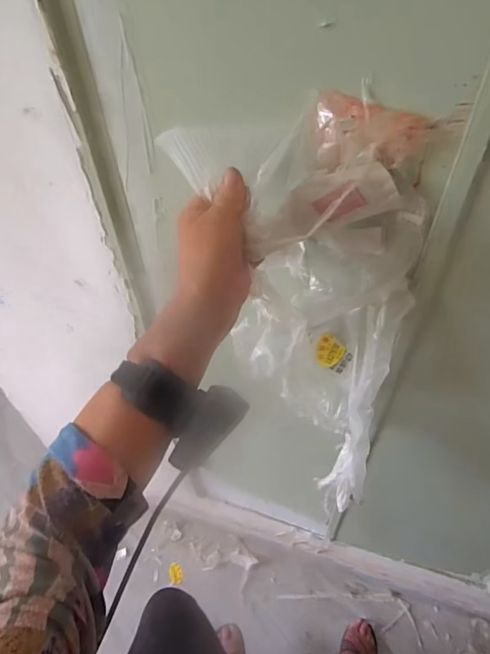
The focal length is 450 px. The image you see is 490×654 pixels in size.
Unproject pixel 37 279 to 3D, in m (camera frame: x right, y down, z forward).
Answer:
(-0.318, -0.073, 0.688)

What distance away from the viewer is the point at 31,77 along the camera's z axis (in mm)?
430

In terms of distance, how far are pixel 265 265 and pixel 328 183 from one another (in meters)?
0.124

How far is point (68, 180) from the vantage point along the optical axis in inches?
20.05

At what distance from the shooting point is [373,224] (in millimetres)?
415

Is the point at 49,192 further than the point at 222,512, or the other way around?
the point at 222,512

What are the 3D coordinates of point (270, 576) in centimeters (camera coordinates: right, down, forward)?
(7.2, 69.7, 126.0)

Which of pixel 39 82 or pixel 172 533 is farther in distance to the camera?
pixel 172 533

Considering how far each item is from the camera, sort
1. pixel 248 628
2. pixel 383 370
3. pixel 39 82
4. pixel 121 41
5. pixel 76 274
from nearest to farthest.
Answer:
pixel 121 41, pixel 39 82, pixel 383 370, pixel 76 274, pixel 248 628

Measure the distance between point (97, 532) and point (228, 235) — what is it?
0.771ft

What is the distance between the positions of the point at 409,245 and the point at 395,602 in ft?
3.891

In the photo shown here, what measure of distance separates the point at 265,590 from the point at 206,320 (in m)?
1.155

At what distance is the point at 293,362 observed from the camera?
22.07 inches

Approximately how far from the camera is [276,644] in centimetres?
117.4

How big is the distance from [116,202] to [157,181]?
0.073 meters

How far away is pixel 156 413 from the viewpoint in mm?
340

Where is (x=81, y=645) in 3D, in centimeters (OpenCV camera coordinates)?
(-9.6, 18.7, 26.5)

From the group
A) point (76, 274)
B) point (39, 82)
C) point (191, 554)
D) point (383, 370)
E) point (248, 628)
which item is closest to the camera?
point (39, 82)

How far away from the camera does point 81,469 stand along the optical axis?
1.014 feet

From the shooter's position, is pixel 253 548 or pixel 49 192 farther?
pixel 253 548

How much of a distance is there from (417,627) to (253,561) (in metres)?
0.457

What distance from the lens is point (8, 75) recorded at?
442 millimetres

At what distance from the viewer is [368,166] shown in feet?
1.188
